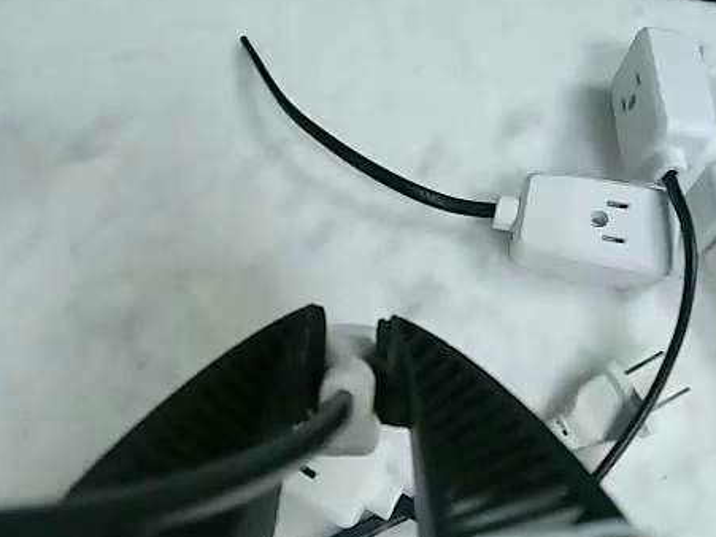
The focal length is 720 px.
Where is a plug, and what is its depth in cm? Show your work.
Pixel: (581, 227)
Edges: (496, 217), (670, 242)
Span in pixels = √((670 - 496)² + (242 - 217)²) = 176 px
Physical span ≈ 5.3 cm
Depth = focal length · physical span / span in pixels = 720 · 5.3 / 176 = 21.7 cm
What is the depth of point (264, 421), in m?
0.10
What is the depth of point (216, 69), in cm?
29.1
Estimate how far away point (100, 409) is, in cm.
23.1
